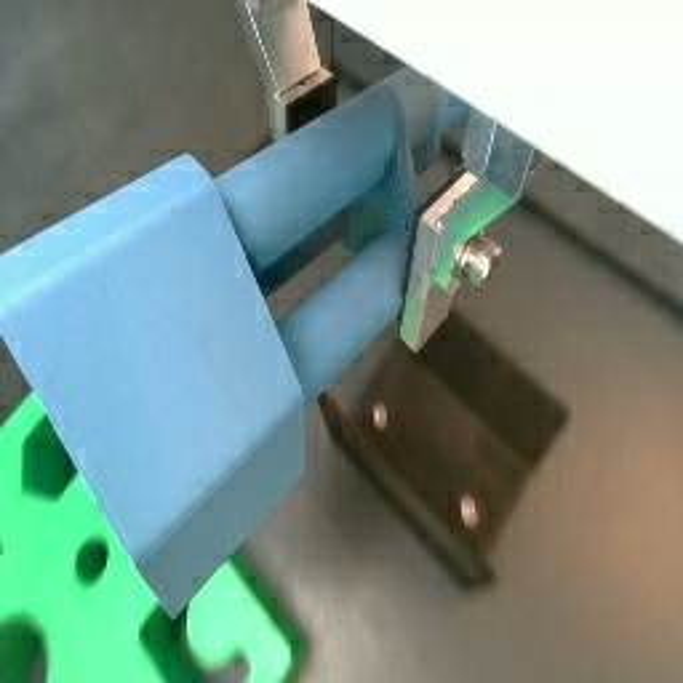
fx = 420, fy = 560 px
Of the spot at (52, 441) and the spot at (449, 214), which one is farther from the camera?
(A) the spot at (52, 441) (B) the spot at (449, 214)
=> A
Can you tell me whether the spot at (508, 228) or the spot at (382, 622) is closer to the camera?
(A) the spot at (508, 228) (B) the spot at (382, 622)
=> B
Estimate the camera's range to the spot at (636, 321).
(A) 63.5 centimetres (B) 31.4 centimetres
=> B
